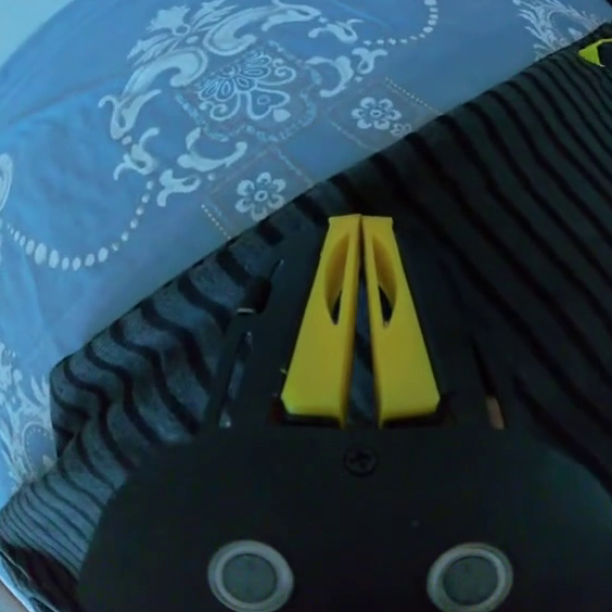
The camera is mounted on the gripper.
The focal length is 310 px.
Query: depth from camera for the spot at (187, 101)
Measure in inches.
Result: Around 10.4 inches.
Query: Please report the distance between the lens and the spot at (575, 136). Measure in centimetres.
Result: 17.8 centimetres from the camera.
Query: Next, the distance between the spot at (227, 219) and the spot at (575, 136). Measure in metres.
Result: They're about 0.336 metres apart.
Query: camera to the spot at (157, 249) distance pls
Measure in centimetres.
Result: I'd say 25.7 centimetres.
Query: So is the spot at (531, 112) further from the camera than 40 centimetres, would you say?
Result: Nope
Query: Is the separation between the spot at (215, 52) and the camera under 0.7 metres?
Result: Yep
